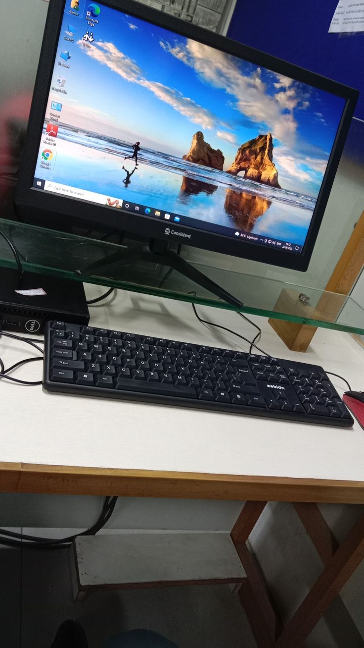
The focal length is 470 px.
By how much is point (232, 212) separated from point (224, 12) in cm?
217

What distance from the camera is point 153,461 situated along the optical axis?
0.60m

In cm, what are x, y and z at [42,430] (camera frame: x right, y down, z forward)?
(-18, 13, 60)

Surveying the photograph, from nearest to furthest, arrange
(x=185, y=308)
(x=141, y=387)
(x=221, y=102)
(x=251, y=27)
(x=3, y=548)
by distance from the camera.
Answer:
(x=141, y=387) → (x=221, y=102) → (x=185, y=308) → (x=3, y=548) → (x=251, y=27)

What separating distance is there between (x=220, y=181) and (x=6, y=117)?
45 centimetres

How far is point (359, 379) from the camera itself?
1041mm

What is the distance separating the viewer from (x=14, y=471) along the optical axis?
525 millimetres

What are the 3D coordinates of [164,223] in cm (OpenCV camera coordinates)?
(-3, -18, 86)

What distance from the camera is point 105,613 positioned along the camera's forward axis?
4.18ft

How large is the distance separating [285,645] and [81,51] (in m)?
1.41

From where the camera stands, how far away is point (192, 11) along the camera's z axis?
2416 millimetres

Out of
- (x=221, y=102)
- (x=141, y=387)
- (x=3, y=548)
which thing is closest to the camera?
(x=141, y=387)

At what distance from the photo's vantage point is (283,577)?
1.42 m

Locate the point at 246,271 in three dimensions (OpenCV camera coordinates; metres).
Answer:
(0.17, -0.14, 1.27)

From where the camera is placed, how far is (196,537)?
1.50 metres

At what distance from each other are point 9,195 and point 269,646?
1.33 m

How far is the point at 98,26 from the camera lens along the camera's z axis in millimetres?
756

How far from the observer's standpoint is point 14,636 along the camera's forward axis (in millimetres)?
1133

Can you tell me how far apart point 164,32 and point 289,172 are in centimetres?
33

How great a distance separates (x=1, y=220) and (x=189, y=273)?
1.39ft

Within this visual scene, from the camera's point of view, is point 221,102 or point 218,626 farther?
point 218,626

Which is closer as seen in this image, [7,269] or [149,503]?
[7,269]

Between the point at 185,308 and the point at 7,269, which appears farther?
the point at 185,308
